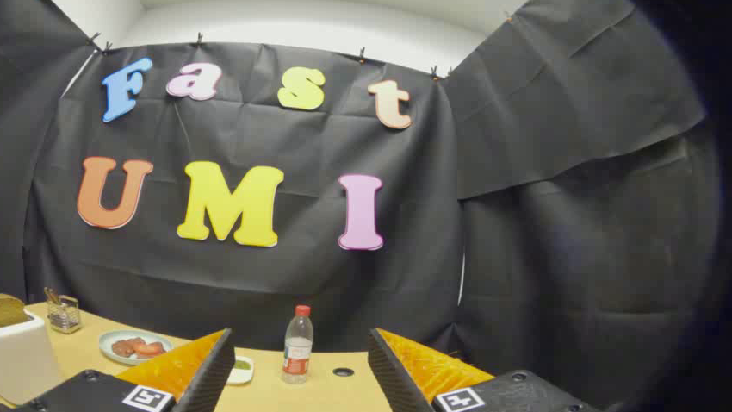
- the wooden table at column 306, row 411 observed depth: 37.0 centimeters.
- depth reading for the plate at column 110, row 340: 39.2 centimeters.
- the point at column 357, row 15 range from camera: 133.1 centimeters.
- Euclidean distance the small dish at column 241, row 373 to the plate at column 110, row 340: 38.4 centimeters.
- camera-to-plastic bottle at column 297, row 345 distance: 51.0 centimeters.
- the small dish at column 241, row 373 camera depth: 46.9 centimeters.
